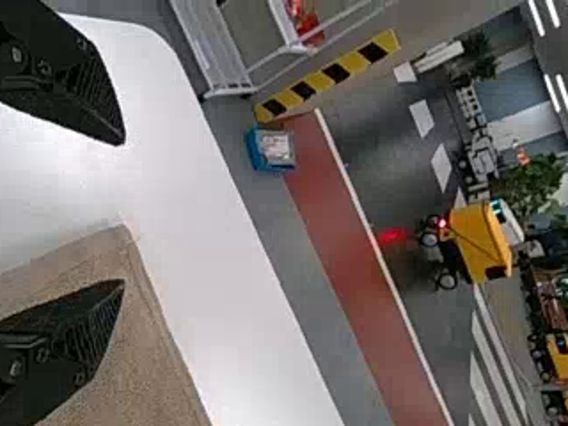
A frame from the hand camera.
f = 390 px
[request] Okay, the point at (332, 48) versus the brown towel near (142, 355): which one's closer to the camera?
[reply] the brown towel near (142, 355)
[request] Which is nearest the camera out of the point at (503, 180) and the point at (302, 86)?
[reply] the point at (302, 86)
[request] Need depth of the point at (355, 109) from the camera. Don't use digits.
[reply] twelve feet
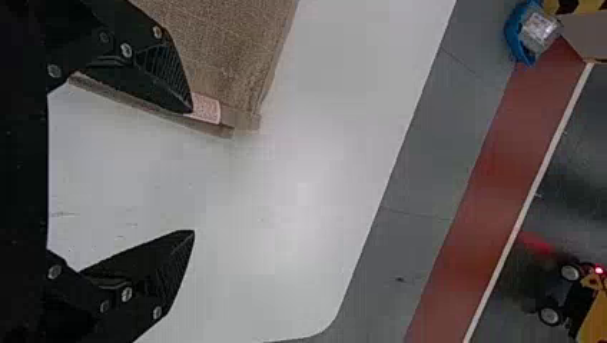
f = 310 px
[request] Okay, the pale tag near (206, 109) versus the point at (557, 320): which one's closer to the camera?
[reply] the pale tag near (206, 109)
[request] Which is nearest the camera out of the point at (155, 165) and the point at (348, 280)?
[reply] the point at (155, 165)
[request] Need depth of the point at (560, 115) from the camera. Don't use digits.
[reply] seven feet
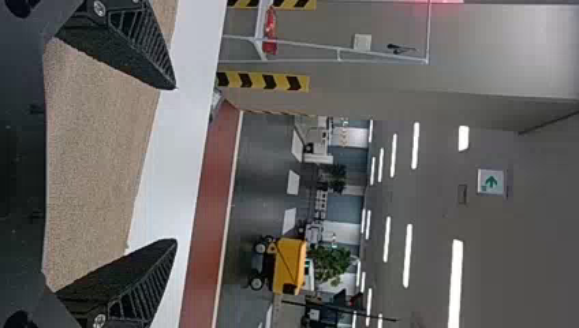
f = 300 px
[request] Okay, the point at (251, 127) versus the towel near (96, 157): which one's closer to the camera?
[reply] the towel near (96, 157)
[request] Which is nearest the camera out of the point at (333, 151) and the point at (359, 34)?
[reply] the point at (359, 34)
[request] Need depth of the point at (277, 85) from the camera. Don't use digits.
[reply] seven feet
